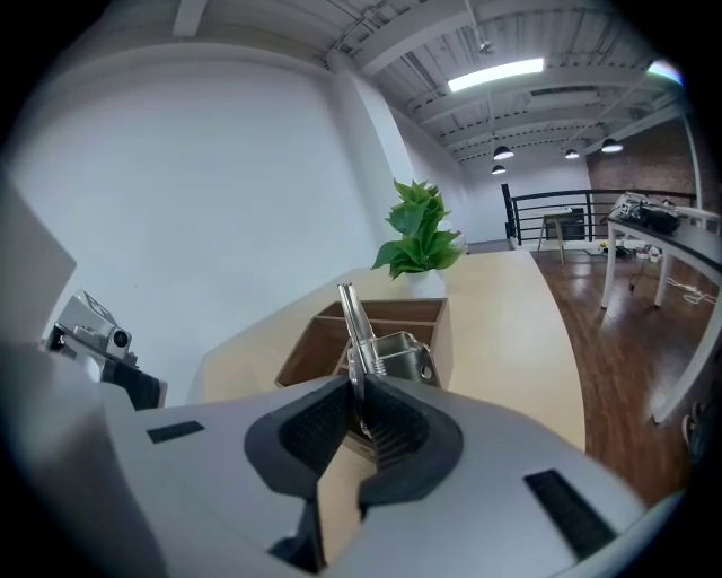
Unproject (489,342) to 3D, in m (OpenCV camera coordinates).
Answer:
(0.231, 0.092, 0.259)

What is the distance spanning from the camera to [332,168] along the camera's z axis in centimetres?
97.7

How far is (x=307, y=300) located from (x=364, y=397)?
73.0 cm

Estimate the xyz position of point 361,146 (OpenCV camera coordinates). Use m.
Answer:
(0.004, -1.122, 1.080)

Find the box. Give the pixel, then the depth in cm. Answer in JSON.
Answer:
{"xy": [310, 344], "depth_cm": 25.2}

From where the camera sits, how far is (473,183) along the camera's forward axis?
3278 mm

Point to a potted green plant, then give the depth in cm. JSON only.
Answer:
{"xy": [420, 238], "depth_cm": 33.0}

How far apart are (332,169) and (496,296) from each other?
45.30 inches

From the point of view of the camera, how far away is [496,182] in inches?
117.17

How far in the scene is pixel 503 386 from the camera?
179mm

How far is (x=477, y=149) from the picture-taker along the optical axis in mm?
2759

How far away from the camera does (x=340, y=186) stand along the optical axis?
40.95 inches

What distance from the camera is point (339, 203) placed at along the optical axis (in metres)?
1.043

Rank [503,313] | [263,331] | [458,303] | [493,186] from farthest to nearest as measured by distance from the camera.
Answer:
[493,186], [263,331], [458,303], [503,313]

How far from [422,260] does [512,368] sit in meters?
0.258

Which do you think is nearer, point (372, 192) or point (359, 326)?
point (359, 326)

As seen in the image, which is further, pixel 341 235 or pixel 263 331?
pixel 341 235

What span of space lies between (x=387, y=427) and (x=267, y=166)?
3.441 feet

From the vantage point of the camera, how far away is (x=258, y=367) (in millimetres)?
386
